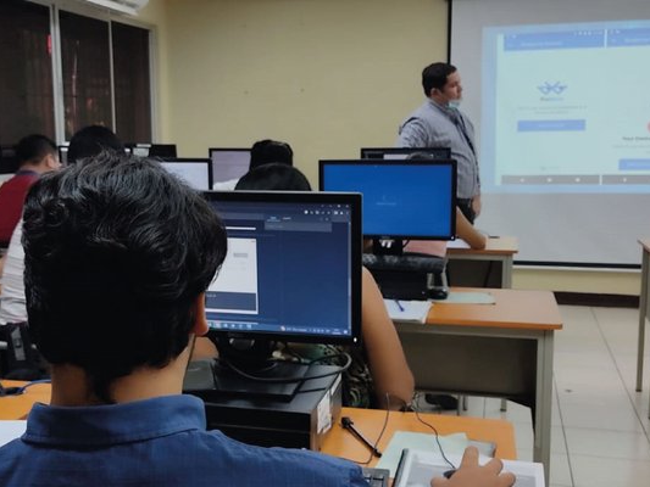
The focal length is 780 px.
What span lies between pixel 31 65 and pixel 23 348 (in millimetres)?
3752

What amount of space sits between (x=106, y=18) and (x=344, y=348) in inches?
194

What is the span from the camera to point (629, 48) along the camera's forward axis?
5.92 meters

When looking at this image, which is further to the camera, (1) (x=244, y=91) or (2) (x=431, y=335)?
(1) (x=244, y=91)

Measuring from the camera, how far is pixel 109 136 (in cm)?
347

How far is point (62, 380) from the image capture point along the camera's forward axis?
2.68 feet

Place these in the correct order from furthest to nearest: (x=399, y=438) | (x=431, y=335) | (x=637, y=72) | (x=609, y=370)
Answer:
(x=637, y=72) > (x=609, y=370) > (x=431, y=335) > (x=399, y=438)

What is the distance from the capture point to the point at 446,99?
4.82 m

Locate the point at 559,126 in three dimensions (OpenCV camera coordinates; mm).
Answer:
(1775, -896, 6079)

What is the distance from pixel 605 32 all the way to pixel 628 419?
3.27 metres

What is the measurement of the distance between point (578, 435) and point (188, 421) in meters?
3.15

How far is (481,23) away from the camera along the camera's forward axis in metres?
6.13

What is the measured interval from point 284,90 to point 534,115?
2.06 m

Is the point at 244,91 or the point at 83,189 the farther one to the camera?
the point at 244,91

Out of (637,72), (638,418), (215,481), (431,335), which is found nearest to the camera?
(215,481)

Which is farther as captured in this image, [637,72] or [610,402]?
[637,72]

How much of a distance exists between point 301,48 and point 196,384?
5.34 metres

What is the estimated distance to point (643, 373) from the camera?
4431mm

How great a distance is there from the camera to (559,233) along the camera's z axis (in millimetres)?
6199

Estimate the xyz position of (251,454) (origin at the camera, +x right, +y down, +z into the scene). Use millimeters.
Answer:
(-77, 223, 816)

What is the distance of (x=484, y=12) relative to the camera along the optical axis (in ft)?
20.1

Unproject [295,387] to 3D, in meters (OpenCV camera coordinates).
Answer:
(-0.06, 0.30, 1.62)

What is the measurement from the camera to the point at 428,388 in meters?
2.94
